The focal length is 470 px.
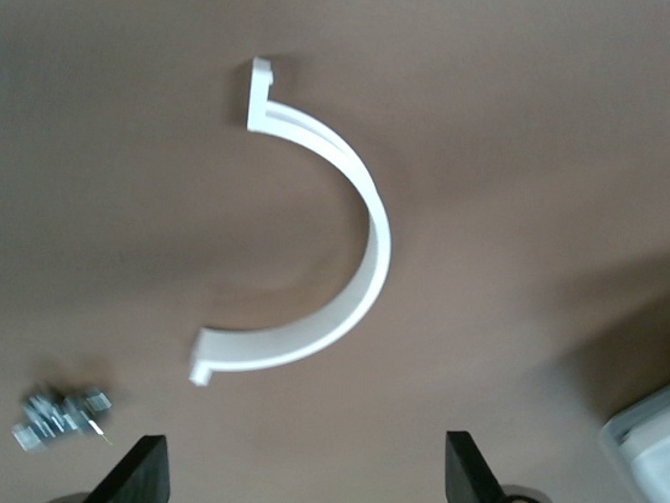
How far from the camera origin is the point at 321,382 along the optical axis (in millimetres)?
337

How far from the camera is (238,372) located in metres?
0.32

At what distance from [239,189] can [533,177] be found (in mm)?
162

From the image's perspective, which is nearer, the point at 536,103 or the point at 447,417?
the point at 536,103

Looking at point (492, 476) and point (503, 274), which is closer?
point (492, 476)

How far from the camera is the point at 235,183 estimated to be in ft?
0.80

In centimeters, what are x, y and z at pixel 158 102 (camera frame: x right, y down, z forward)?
(-8.0, -6.8, 21.5)

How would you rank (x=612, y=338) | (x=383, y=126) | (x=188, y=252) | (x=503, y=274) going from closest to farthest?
(x=383, y=126) < (x=188, y=252) < (x=503, y=274) < (x=612, y=338)

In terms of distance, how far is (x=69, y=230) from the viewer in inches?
9.66

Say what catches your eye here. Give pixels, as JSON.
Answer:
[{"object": "white half ring", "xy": [366, 283]}]

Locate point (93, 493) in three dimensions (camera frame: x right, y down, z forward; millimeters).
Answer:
(-60, 60, 115)

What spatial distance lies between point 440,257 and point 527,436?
23.6cm

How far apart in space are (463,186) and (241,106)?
0.410ft

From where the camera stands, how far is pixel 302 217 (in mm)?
258

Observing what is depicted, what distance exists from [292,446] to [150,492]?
25.9 cm

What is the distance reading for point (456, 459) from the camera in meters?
0.13

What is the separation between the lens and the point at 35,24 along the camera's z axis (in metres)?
0.19

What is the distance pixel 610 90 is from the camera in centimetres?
23.9
